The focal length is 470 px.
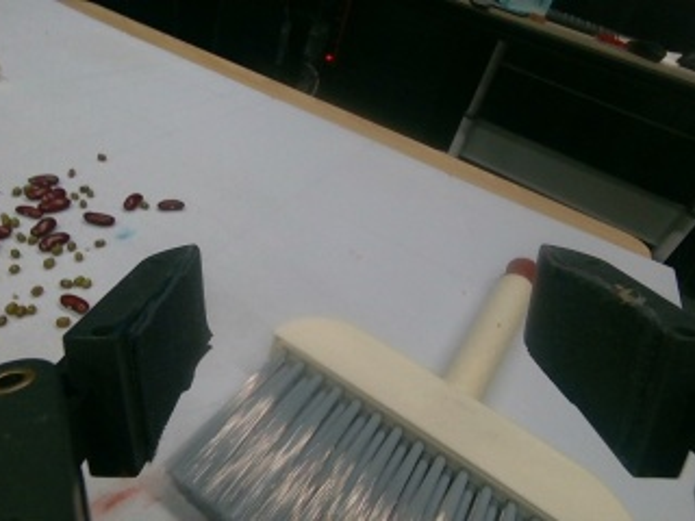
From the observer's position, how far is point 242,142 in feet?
1.284

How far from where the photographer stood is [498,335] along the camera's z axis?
27.4cm

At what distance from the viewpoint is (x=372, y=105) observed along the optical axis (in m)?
1.939

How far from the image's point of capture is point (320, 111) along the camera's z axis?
534mm

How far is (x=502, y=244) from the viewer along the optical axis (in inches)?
14.59

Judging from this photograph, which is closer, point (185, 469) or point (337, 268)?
point (185, 469)

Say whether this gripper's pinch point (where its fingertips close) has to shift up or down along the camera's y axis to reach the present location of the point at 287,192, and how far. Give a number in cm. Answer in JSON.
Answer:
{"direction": "up", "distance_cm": 5.7}

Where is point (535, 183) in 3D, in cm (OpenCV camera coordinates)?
(66.8, -27.5, 170.8)

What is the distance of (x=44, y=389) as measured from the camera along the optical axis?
5.9cm

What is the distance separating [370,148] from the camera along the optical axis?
0.450 metres

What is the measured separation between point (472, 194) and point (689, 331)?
371mm

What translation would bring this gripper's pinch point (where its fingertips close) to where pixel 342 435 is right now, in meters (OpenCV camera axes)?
(-0.007, 0.067, 0.086)

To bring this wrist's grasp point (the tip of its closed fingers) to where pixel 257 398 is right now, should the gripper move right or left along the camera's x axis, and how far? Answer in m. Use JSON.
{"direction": "left", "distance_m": 0.044}

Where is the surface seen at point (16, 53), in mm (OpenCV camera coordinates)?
(-301, -188, 413)

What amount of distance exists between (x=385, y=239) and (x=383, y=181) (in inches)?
3.47

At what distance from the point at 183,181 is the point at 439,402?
221 millimetres

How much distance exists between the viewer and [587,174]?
163.1cm

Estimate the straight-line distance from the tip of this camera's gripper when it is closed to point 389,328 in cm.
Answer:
15.3

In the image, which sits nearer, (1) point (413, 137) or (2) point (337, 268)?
(2) point (337, 268)

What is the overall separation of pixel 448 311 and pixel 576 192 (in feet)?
5.207

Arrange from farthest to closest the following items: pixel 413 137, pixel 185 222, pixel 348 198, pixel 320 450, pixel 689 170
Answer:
pixel 413 137, pixel 689 170, pixel 348 198, pixel 185 222, pixel 320 450

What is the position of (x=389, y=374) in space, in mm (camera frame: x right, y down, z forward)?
(20, 55, 229)

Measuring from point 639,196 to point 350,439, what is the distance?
1.730m

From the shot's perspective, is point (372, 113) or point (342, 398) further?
point (372, 113)

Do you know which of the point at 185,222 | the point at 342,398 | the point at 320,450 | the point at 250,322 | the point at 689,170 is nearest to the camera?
the point at 320,450

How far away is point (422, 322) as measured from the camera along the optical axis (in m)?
0.273

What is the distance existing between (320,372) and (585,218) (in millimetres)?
392
